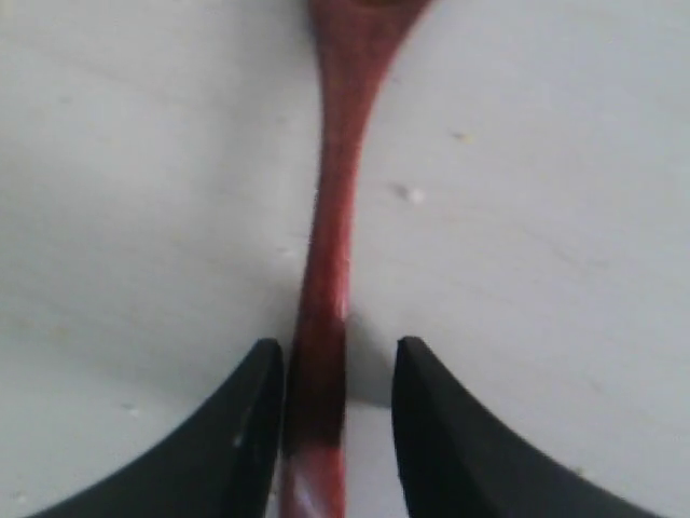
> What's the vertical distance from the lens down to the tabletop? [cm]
About 12.7 cm.
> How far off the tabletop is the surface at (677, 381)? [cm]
About 0.0 cm.
